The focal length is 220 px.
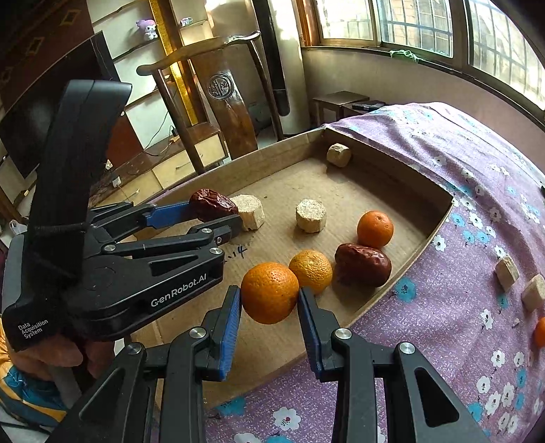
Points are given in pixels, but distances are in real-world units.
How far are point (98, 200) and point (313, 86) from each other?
6.820 feet

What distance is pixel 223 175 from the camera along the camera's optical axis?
252 millimetres

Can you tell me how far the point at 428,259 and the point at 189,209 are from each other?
231mm

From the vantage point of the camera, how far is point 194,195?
176 millimetres

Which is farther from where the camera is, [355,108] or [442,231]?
[355,108]

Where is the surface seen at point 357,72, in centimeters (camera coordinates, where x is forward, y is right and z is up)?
(125.9, 64.3, 112.9)

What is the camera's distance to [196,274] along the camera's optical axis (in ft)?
0.327

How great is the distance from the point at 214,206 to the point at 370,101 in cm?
155.4

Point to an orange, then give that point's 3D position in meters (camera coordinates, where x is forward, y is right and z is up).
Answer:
(270, 293), at (0.107, -0.001, -0.037)

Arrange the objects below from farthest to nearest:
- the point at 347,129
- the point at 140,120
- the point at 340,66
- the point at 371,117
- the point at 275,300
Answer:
the point at 140,120, the point at 340,66, the point at 371,117, the point at 347,129, the point at 275,300

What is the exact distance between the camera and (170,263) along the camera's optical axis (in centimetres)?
9.7

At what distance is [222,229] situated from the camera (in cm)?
15.6

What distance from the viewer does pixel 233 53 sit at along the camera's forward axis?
1410 mm

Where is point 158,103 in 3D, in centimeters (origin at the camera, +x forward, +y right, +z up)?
(153.0, -99.9, 107.0)

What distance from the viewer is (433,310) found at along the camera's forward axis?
136mm

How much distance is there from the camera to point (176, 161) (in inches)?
59.25

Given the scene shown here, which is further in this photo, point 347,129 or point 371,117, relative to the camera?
point 371,117

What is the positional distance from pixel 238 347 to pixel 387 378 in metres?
0.115
